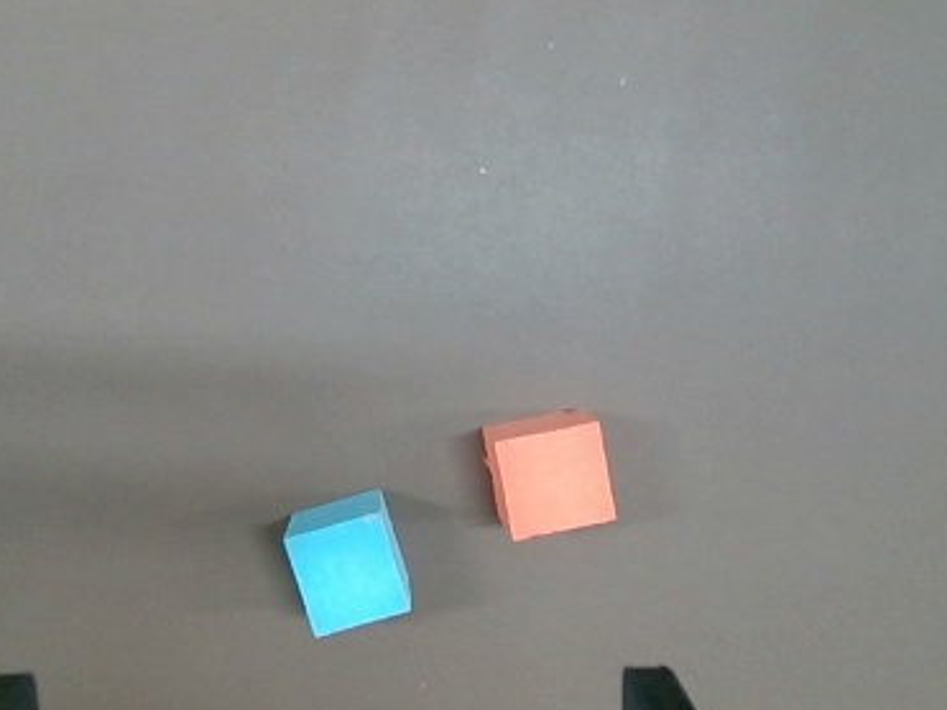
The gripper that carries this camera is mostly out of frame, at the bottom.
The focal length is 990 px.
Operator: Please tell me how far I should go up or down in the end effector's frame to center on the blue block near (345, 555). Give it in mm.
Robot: down 119 mm
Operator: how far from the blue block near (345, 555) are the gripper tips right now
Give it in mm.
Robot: about 409 mm
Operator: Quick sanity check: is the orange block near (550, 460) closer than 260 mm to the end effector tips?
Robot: no
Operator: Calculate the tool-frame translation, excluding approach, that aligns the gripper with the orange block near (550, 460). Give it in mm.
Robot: right 100 mm, down 64 mm
